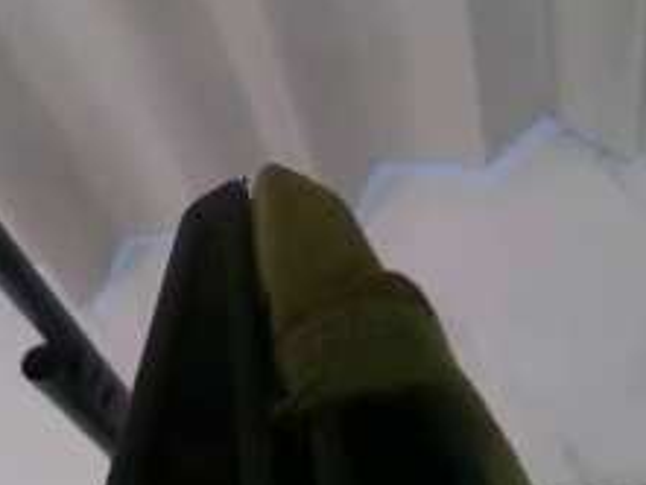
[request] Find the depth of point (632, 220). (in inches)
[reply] Its depth is about 54.0 inches.
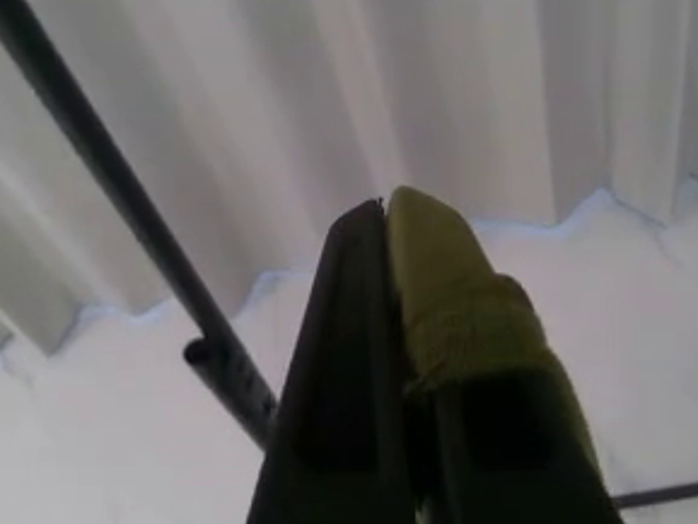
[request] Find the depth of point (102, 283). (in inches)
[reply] Its depth is about 58.0 inches.
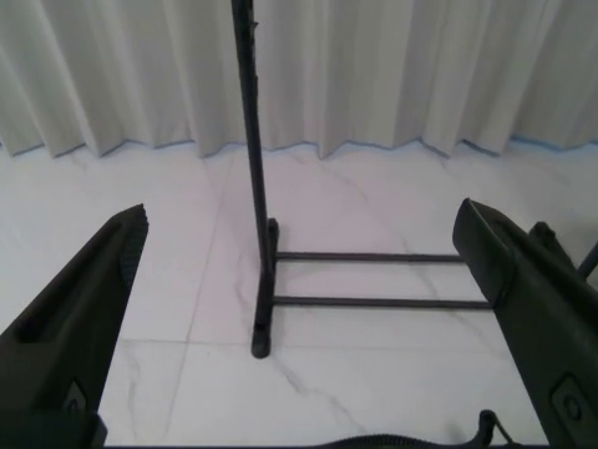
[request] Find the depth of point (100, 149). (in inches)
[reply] Its depth is about 54.1 inches.
